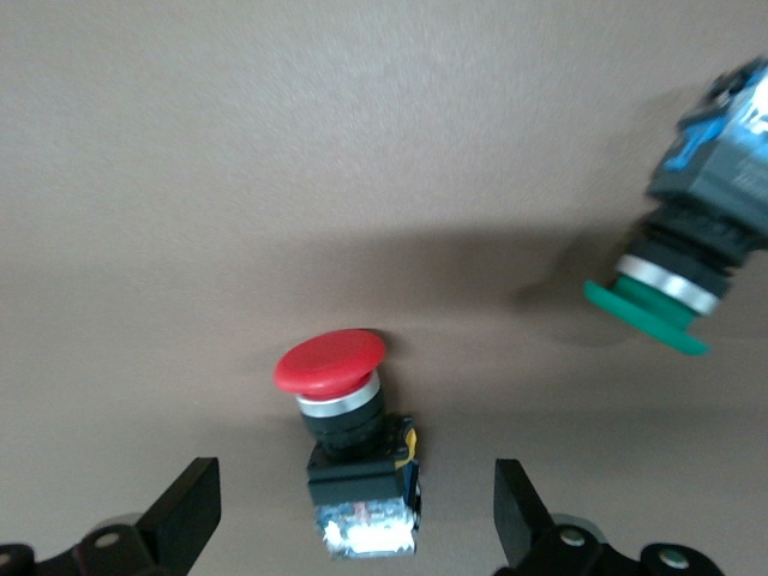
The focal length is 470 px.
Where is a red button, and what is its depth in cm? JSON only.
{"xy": [329, 366], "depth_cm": 15.4}
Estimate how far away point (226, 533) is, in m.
0.207
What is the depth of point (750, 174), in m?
0.123
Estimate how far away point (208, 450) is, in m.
0.197
